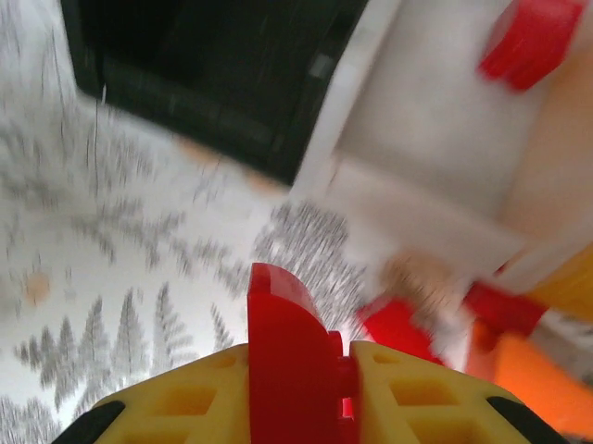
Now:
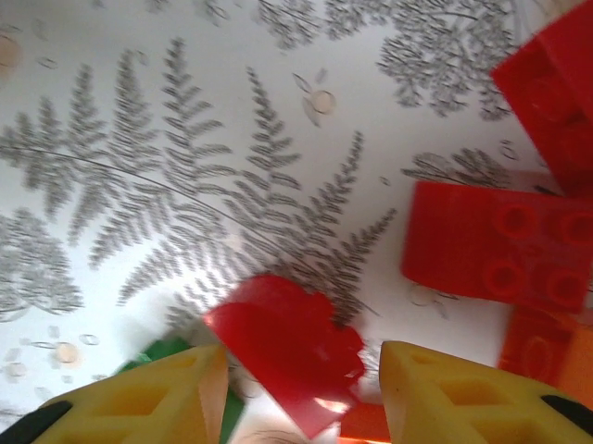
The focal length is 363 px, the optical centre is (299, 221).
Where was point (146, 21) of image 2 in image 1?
[145, 272]
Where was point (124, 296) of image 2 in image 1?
out of view
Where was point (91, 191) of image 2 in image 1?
[93, 382]
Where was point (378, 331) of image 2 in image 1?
out of view
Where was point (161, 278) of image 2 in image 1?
out of view
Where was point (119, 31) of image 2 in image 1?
[125, 276]
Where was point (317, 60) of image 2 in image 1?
hidden
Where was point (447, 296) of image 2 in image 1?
out of view
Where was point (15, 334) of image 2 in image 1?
out of view
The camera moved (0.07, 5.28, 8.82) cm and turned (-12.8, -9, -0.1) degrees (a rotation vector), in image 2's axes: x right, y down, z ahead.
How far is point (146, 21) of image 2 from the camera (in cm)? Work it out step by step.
Same point in image 1: (145, 272)
Lens distortion: small
Without the rotation = (145, 272) rotated by (12.8, 9, 0.1) degrees = (209, 190)
Parallax in y = 190 - 21 = 169 px
Pixels from centre = 190 - 221 = -31 px
Depth = (focal length * move down - pixels from centre * move ahead) / parallax = (363 * 5.28 - (-31) * 8.82) / 169 = (1916.64 - (-273.42)) / 169 = 2190.06 / 169 = 13.0 cm
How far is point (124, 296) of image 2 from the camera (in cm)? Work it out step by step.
Same point in image 1: out of view, so can't triangulate
Depth: about 14.1 cm
